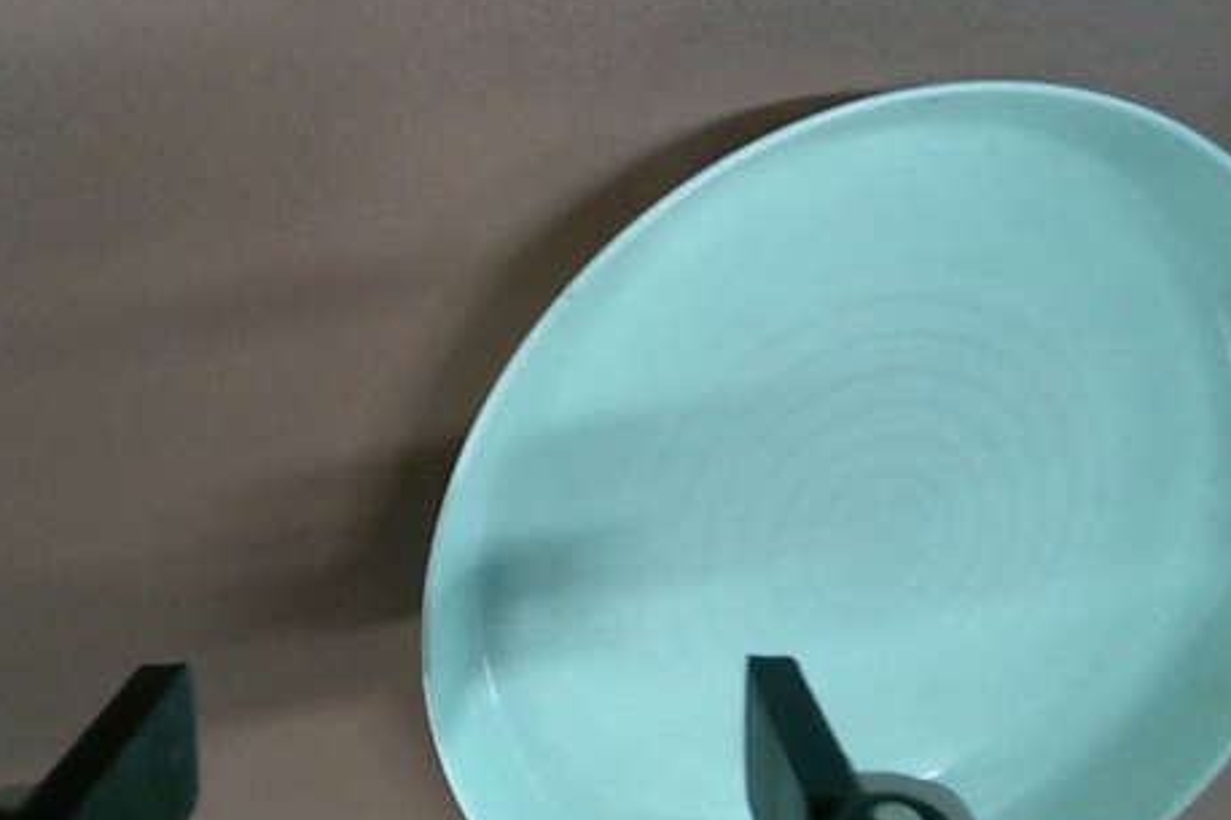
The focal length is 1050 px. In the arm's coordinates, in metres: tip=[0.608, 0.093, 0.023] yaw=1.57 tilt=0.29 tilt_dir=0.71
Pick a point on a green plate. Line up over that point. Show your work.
Green plate: at (950, 404)
Where the gripper would land: (458, 622)
Offset right in the image ≈ 0.098 m
Offset up in the image ≈ 0.026 m
Image right, in the arm's axes = (cos(yaw), sin(yaw)) = (cos(1.57), sin(1.57)) = (0.001, 1.000)
Image up, in the arm's axes = (-sin(yaw), cos(yaw)) = (-1.000, 0.001)
Move = offset right × image right + offset up × image up = 0.098 × (0.001, 1.000) + 0.026 × (-1.000, 0.001) = (-0.026, 0.098) m
Target = tip + move = (0.608, 0.093) + (-0.026, 0.098) = (0.582, 0.191) m
Distance to move = √((-0.026)² + 0.098²) = 0.101 m
Already lined up (within 0.02 m)? 0.101 ≥ 0.02, so no
